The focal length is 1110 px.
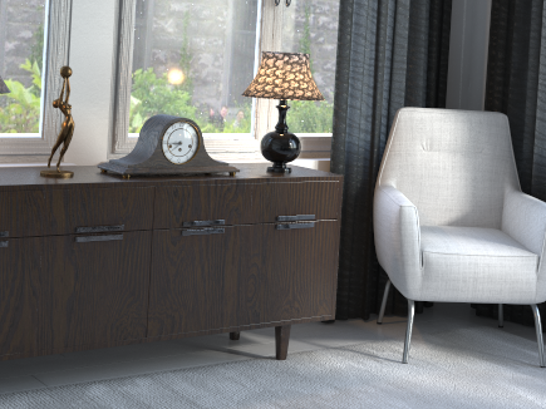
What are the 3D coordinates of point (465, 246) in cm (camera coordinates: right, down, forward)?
(65, 14, 375)

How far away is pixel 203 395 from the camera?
3338mm

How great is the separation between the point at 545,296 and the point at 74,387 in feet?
5.11

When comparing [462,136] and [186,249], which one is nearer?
[186,249]

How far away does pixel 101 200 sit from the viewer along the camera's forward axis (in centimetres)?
323

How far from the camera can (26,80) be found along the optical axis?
3588 millimetres

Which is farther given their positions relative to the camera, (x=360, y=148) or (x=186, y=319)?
(x=360, y=148)

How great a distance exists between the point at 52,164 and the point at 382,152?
4.39 feet

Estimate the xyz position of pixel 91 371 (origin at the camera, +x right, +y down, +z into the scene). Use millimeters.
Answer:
(-553, 505, 3523)

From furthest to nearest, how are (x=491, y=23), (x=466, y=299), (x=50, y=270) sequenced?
(x=491, y=23) → (x=466, y=299) → (x=50, y=270)

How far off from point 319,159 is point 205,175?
2.50ft

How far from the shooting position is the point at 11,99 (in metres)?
3.57

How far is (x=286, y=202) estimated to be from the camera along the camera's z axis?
359 cm

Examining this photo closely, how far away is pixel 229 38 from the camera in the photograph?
3975 millimetres

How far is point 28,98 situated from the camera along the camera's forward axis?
3599 millimetres

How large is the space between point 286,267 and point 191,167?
1.53 feet

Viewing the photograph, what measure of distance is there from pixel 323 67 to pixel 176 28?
65cm

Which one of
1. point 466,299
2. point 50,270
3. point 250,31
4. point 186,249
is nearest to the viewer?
point 50,270

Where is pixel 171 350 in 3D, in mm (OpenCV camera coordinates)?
(-334, 478, 3793)

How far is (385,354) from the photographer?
384 centimetres

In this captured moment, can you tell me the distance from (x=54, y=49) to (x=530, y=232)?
1.71 meters

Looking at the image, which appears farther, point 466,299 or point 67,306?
point 466,299

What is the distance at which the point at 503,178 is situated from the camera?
4198 millimetres
